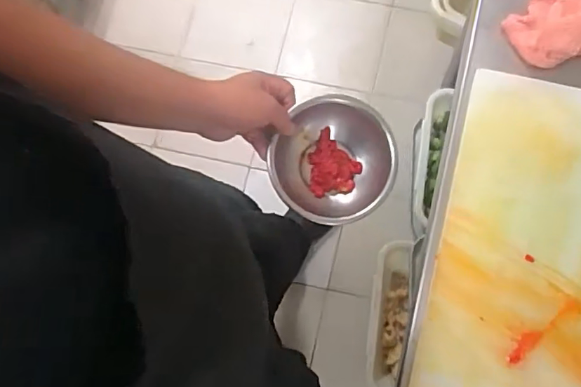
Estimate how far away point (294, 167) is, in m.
0.601
